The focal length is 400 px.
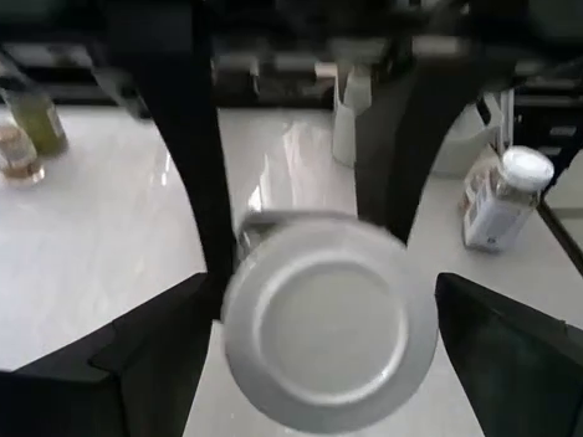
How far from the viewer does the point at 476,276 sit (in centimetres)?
40.9

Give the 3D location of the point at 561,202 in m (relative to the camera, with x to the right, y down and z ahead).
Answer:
(1.232, -0.071, 1.823)

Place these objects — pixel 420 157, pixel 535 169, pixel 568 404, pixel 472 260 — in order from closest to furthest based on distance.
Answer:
pixel 568 404, pixel 420 157, pixel 535 169, pixel 472 260

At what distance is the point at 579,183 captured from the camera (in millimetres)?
1943

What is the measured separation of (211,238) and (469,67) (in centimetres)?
8.3

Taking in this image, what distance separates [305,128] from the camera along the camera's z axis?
1.828 ft

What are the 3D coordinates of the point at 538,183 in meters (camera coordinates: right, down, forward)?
(0.222, -0.032, 0.359)

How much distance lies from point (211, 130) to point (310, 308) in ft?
0.175

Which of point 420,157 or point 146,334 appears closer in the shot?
point 146,334

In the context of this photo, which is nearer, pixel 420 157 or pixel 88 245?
pixel 420 157

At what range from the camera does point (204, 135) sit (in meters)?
0.104

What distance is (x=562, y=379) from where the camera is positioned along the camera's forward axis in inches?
2.49

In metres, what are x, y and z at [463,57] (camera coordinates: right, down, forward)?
(0.045, -0.042, 0.105)

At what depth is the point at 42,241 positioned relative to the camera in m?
0.390

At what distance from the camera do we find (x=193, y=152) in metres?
0.105

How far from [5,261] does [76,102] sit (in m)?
0.266

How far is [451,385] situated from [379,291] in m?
0.302

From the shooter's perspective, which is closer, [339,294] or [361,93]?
[339,294]

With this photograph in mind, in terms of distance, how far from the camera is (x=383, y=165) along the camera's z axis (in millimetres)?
115

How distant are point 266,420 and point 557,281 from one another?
1.075 feet

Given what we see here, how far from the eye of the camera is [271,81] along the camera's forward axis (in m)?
0.602

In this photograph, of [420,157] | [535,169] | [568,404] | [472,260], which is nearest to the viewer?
[568,404]

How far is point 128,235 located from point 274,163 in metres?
0.192
